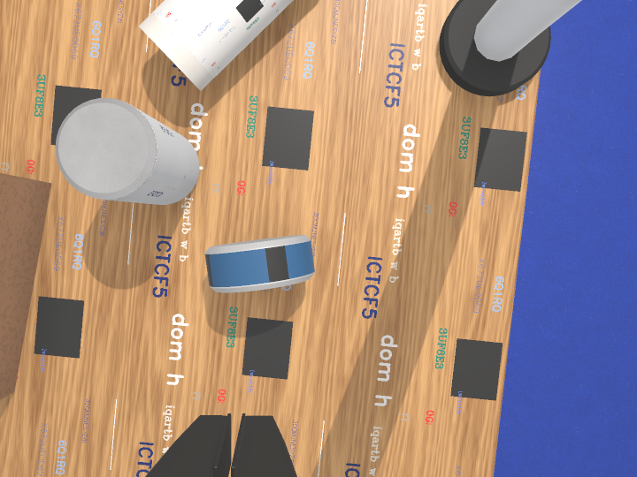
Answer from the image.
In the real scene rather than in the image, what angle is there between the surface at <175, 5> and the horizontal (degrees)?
24 degrees
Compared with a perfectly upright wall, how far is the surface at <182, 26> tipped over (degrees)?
84 degrees
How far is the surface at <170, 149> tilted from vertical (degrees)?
0 degrees
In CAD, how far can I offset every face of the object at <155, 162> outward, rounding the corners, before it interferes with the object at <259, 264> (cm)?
5.2 centimetres
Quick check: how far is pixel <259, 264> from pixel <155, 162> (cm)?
10.0 centimetres
